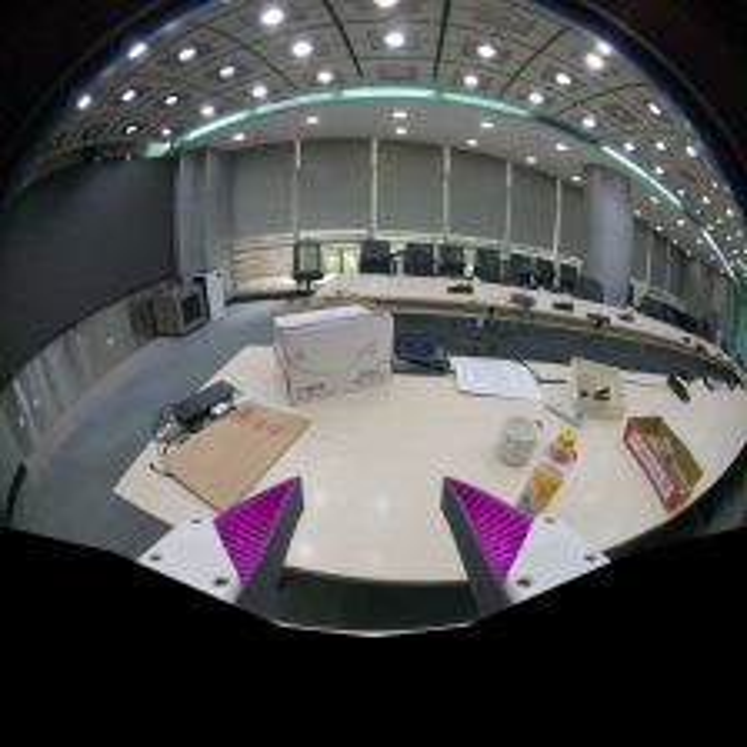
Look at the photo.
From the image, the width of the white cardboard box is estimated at 32.0 centimetres.
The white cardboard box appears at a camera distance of 75.8 centimetres.
